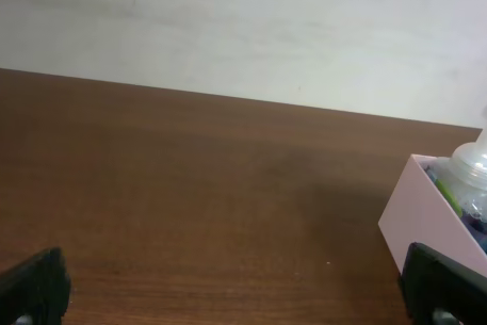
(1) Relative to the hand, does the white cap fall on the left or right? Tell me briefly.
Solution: Hmm, right.
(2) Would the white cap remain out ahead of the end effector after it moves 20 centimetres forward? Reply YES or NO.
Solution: NO
